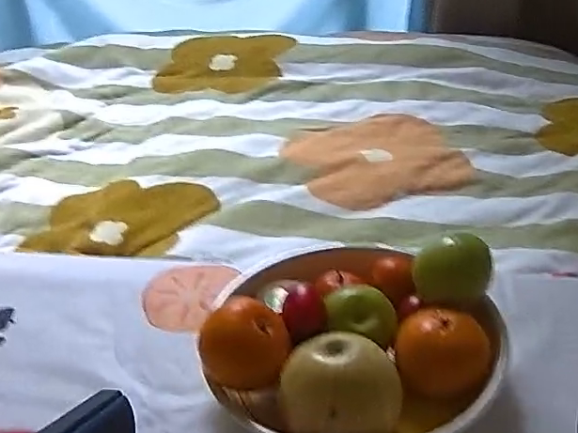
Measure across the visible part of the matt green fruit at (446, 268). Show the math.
Real size ≈ 5.3 cm
Endpoints: (413, 268), (492, 268)
Size in pixels = 492 − 413 = 79 px
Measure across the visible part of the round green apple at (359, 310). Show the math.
Real size ≈ 4.9 cm
Endpoints: (324, 299), (397, 323)
Size in pixels = √((397 − 324)² + (323 − 299)²) = 77 px
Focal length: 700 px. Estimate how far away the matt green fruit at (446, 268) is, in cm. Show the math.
Distance = focal length × real size / size in pixels = 700 × 5.3 / 79 = 47.0 cm
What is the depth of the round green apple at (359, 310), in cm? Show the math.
Distance = focal length × real size / size in pixels = 700 × 4.9 / 77 = 44.5 cm
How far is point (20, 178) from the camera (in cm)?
105.2
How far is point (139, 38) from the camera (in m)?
1.471
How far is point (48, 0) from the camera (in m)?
1.697
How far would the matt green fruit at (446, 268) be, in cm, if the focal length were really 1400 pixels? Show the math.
Distance = focal length × real size / size in pixels = 1400 × 5.3 / 79 = 93.9 cm
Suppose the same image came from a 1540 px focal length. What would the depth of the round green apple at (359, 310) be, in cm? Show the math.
Distance = focal length × real size / size in pixels = 1540 × 4.9 / 77 = 98.0 cm
